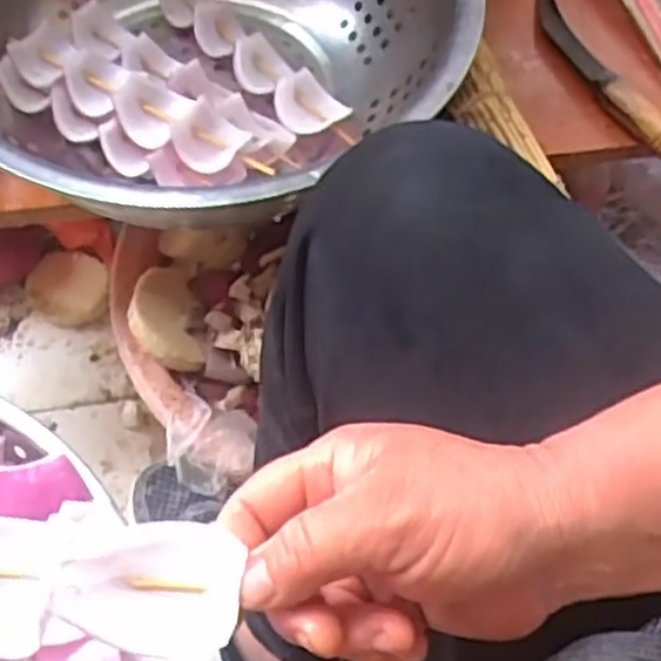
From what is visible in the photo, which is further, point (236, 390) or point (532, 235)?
point (236, 390)

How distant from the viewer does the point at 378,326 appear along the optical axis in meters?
0.34

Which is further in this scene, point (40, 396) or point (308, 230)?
point (40, 396)

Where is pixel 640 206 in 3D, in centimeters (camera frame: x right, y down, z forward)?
(33.9, -13.7, 93.3)

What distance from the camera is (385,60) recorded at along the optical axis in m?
0.63

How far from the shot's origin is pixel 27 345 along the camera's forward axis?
2.687 feet

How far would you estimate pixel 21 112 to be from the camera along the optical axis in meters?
0.57

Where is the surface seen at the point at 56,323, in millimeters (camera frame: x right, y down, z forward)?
(-273, -7, 827)

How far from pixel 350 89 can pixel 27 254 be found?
1.203 feet

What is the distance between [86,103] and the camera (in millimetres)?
564

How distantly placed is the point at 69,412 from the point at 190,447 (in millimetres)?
251

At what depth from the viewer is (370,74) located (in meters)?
0.63

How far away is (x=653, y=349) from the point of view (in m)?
0.35

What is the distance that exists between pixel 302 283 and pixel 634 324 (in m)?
0.14

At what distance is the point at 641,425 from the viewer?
0.30 metres

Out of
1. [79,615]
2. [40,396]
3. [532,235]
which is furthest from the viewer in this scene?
[40,396]

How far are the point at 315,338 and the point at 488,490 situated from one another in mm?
122

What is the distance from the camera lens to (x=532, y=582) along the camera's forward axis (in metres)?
0.28

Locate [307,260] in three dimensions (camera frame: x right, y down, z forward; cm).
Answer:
(-1.1, -3.2, 37.5)

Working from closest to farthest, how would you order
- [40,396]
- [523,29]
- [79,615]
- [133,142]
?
[79,615] → [133,142] → [523,29] → [40,396]

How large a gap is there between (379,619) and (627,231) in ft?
2.56

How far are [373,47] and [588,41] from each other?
20.1 cm

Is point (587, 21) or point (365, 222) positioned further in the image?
point (587, 21)
